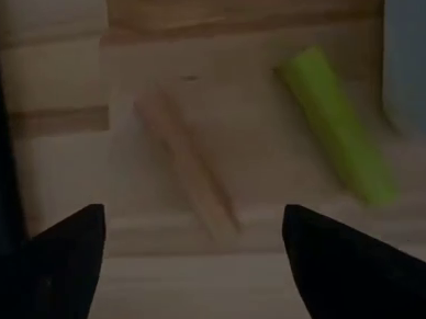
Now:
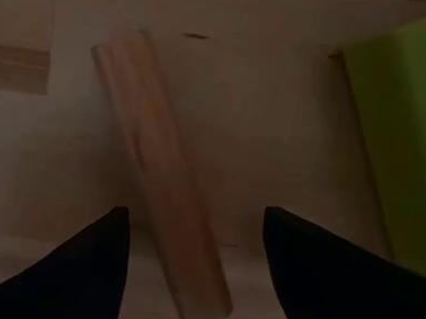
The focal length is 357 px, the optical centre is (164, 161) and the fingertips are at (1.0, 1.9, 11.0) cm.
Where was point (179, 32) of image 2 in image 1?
[179, 76]
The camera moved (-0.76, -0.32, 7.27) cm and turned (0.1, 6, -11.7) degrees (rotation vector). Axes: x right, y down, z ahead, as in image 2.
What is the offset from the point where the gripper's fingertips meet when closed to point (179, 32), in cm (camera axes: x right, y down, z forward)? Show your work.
In image 1: (179, 76)
Lens distortion: small
Corrected for the turn = (179, 76) rotated by (-0.1, -6, 11.7) degrees = (159, 78)
Shift in y = 78 - 32 = 46 px
Pixels from centre = 78 - 161 = -83 px
Depth = (focal length * move down - pixels from centre * move ahead) / shift = (357 * (-0.32) - (-83) * 7.27) / 46 = (-114.24 - (-603.41)) / 46 = 489.17 / 46 = 10.6 cm
Right of the camera = (x - centre x) * depth / focal length = (179 - 164) * 10.6 / 357 = 0.4 cm
Down from the camera = (y - centre y) * depth / focal length = (32 - 161) * 10.6 / 357 = -3.8 cm
Offset = (right, down, depth) - fingertips = (0.4, -3.8, 10.6) - (1.0, 1.9, 11.0) = (-0.6, -5.7, -0.4) cm
Would closing now pinch that exact spot? no
